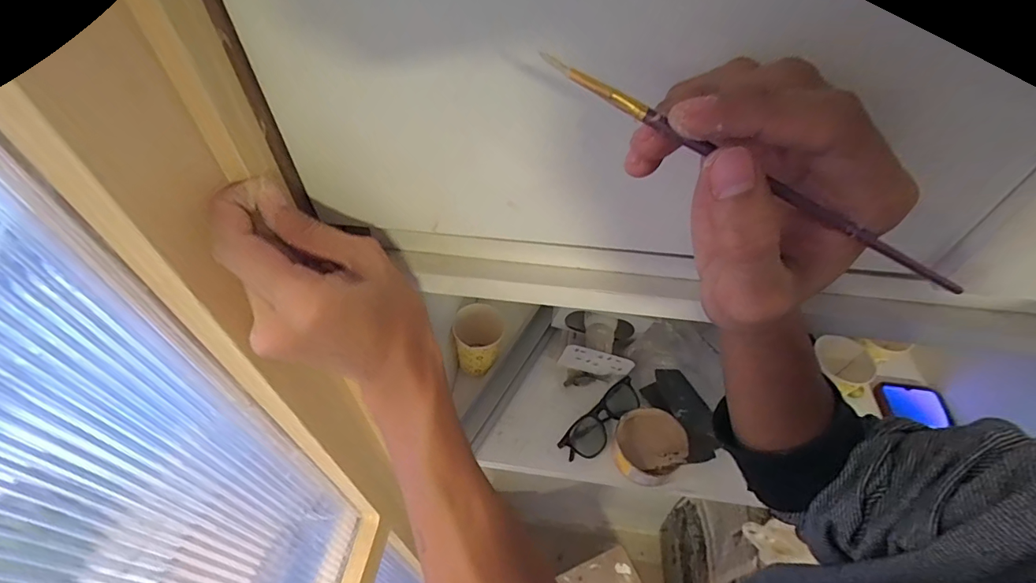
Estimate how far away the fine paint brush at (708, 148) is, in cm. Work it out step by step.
Opposite edges: (539, 54), (962, 293)
True size across the line of sight: about 15.6 cm
Size in pixels = sqrt((962 - 539)^2 + (293 - 54)^2) = 486 px
Focal length: about 440 px
Depth = focal length * true size / size in pixels = 440 * 15.6 / 486 = 14.1 cm
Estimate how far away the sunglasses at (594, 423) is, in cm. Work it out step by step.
Opposite edges: (568, 458), (636, 391)
True size across the line of sight: about 12.5 cm
Size in pixels = sqrt((636 - 568)^2 + (458 - 391)^2) = 95 px
Depth = focal length * true size / size in pixels = 440 * 12.5 / 95 = 57.9 cm
